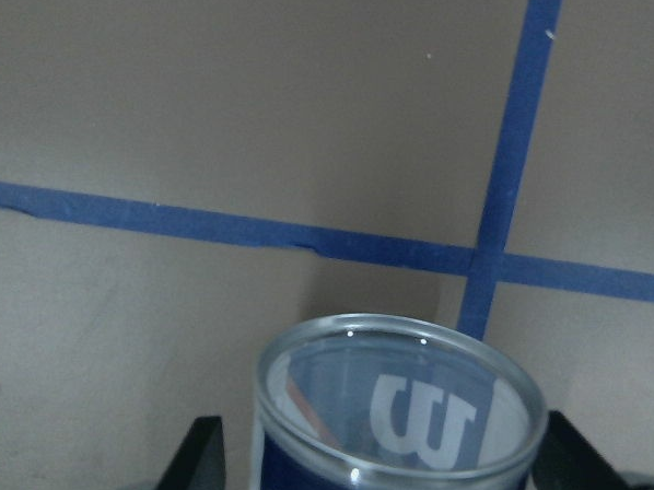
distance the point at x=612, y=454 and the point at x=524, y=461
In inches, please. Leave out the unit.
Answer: 3.0
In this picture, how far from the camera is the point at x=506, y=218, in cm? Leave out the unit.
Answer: 16.4
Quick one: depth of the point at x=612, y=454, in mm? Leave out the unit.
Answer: 185
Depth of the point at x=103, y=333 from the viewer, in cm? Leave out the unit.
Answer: 17.1
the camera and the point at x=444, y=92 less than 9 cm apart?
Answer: no
